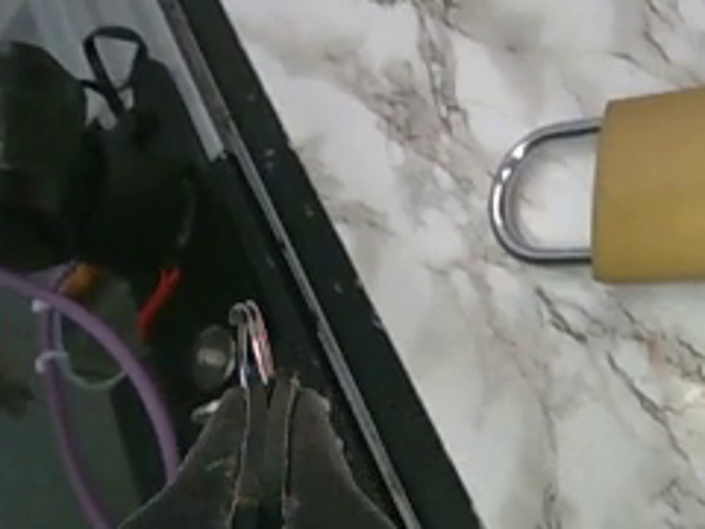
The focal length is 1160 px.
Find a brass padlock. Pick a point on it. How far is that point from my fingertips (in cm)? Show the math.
Where the fingertips would meet: at (277, 406), depth ≈ 14.9 cm
Brass padlock: at (674, 174), depth ≈ 38.2 cm
Ahead = object depth - fingertip depth = 38.2 - 14.9 = 23.3 cm
Right of the fingertips ≈ 12.2 cm
Down from the fingertips ≈ -4.6 cm
Total distance = √(ahead² + right² + down²) = √(23.3² + 12.2² + (-4.6)²) = 26.7 cm
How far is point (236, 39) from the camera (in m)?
0.598
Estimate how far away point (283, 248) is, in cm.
54.4
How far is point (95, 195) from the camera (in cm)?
53.2
